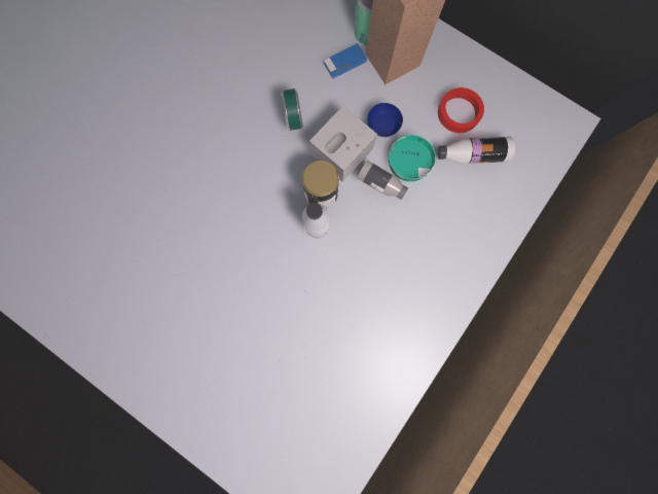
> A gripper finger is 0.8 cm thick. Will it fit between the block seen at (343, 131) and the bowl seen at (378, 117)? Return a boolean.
true
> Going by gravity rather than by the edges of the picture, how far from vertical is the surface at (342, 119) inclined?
90 degrees
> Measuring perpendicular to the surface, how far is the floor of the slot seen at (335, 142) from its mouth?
2.3 cm
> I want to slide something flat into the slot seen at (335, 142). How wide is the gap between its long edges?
2.7 cm
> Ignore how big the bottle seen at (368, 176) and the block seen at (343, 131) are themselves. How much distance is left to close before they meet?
1.4 cm
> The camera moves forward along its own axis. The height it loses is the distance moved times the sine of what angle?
82 degrees
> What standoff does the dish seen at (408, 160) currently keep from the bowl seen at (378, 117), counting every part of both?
1.3 cm
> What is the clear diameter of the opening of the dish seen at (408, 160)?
10.1 cm
